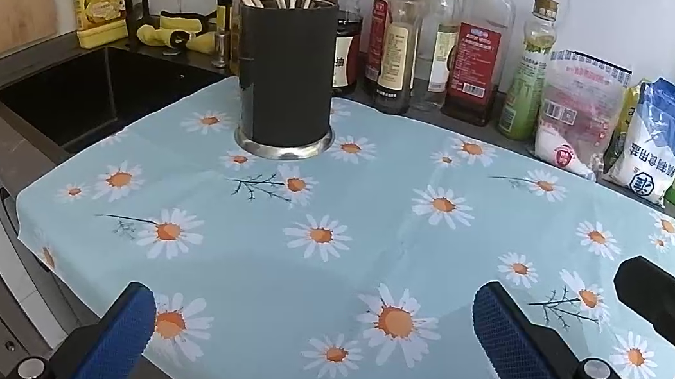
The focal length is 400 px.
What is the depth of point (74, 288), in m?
0.299
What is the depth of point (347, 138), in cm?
48.3
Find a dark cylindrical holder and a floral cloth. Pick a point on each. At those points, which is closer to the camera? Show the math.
Dark cylindrical holder: at (286, 48), depth ~ 37.2 cm
Floral cloth: at (315, 288), depth ~ 28.9 cm
Compare the depths: 28.9 < 37.2
Closer to the camera: floral cloth
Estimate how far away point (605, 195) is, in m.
0.408
